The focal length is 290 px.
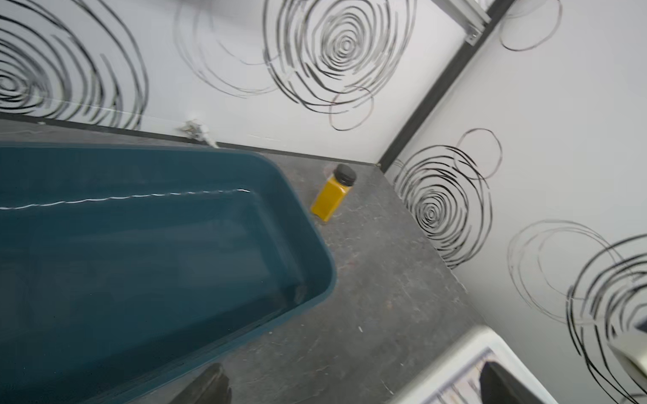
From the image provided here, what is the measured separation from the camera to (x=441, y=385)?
0.629 feet

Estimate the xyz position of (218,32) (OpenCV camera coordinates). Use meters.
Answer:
(-0.164, -0.252, 0.476)

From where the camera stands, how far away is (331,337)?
40.7 cm

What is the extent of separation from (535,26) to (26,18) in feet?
2.807

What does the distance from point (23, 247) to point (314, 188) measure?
420mm

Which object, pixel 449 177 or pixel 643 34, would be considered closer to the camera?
pixel 643 34

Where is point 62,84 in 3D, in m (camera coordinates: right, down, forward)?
(-0.365, -0.155, 0.445)

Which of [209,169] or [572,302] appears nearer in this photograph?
[209,169]

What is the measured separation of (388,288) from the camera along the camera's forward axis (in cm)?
52.4

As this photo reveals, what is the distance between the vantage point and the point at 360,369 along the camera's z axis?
0.393 m

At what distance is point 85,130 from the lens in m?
0.435

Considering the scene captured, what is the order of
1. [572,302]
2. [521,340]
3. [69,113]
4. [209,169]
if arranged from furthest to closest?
1. [521,340]
2. [572,302]
3. [69,113]
4. [209,169]

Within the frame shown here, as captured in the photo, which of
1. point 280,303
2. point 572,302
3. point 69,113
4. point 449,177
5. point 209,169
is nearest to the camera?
point 280,303

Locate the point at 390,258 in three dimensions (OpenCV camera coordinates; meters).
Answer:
(0.144, 0.112, 0.588)

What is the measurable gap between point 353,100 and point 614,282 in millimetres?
626

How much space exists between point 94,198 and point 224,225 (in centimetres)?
14.7

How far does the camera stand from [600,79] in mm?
491

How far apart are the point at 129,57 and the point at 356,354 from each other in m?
0.527

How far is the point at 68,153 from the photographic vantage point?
0.322 metres

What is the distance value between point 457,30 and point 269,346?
72.2cm

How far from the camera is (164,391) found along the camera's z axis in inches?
11.40

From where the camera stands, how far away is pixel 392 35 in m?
0.592
